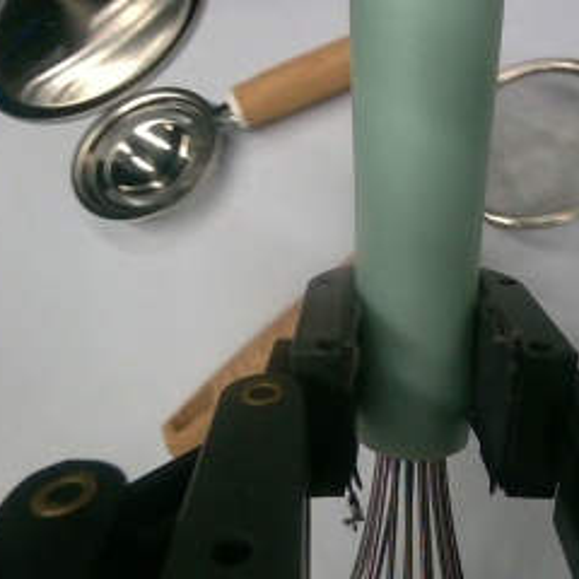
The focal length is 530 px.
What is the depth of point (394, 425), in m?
0.10
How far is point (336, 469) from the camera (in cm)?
8.0
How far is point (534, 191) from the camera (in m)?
0.21
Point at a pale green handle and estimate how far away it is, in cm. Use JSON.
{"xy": [425, 42], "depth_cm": 7.4}
